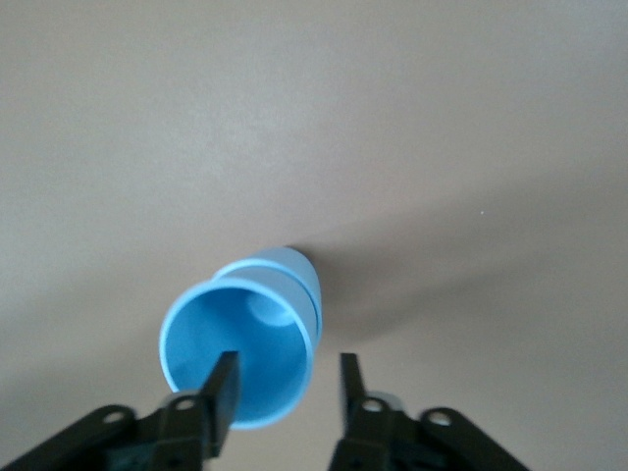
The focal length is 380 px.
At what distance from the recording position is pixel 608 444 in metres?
0.35

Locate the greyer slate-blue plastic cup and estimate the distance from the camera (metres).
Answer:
(295, 270), 0.259 metres

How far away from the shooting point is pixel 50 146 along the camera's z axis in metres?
0.34

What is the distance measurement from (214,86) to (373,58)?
13.4cm

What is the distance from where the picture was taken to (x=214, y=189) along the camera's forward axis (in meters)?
0.33

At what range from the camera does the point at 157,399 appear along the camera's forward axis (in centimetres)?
36.9

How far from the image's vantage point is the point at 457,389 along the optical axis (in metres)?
0.35

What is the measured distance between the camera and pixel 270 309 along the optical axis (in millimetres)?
309

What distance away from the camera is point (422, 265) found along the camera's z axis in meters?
0.33

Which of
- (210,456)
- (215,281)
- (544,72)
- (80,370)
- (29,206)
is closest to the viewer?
(210,456)

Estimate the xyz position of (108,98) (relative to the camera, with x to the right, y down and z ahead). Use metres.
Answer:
(-0.181, -0.120, 0.327)

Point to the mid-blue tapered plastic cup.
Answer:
[243, 351]

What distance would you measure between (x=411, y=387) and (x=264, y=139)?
260 mm

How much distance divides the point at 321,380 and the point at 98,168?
0.28 m

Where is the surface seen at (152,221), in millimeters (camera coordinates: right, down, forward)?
(-148, -14, 342)

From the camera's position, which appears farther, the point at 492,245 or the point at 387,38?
the point at 492,245

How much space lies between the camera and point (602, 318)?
32.8 cm

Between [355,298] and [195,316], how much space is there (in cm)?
15.6

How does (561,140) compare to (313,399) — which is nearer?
(561,140)
